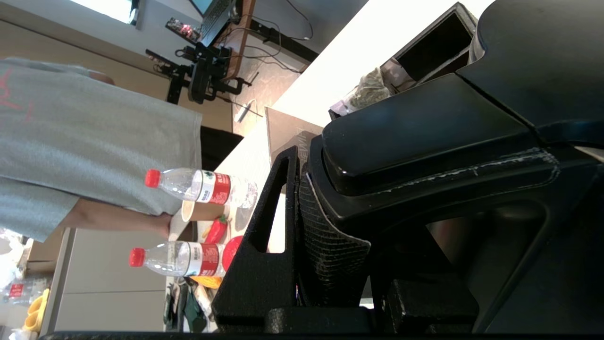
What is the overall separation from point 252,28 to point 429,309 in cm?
150.8

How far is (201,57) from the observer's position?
1.071 metres

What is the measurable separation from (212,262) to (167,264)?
0.080 m

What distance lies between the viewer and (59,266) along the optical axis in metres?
1.648

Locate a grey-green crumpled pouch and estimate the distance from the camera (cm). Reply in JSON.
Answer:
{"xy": [365, 89], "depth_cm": 29.4}

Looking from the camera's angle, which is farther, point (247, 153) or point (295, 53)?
point (295, 53)

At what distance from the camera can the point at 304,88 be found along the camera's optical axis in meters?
0.570

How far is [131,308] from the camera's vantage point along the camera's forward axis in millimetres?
1724

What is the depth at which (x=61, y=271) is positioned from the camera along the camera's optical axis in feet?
5.418

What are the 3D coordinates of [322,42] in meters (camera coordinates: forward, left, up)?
(1.667, -0.106, 0.720)

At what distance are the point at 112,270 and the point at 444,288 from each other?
212.7cm

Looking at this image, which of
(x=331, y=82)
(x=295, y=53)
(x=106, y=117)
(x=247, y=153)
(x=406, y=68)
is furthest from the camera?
(x=295, y=53)

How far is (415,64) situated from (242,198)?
0.441 meters

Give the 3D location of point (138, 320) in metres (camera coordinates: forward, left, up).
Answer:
(1.709, 0.924, -0.822)

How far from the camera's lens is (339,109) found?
13.75 inches

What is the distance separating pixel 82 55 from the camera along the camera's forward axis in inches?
109.19

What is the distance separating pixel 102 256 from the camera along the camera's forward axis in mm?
1800

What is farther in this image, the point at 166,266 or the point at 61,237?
the point at 61,237
